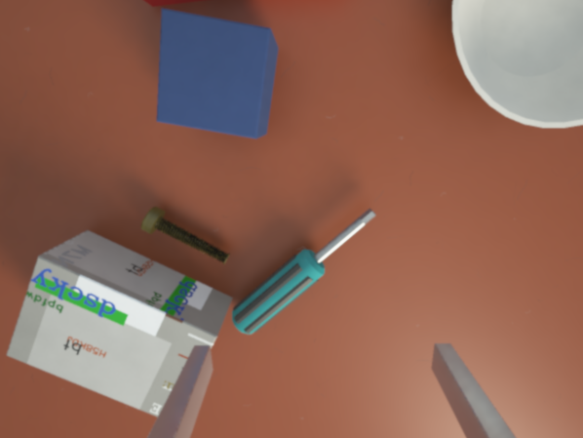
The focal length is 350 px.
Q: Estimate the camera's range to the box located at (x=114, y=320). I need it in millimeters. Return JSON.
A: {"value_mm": 227}
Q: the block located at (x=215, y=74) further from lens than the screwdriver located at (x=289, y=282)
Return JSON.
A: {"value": false}
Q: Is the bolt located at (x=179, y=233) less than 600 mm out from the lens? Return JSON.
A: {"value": true}
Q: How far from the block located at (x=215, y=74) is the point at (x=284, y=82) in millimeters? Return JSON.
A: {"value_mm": 63}
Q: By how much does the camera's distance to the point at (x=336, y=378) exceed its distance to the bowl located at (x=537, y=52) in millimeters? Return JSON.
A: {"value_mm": 79}
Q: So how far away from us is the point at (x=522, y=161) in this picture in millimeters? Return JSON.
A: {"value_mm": 239}
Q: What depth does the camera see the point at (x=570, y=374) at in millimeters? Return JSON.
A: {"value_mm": 286}
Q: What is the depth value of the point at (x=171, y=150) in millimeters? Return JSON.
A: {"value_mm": 247}
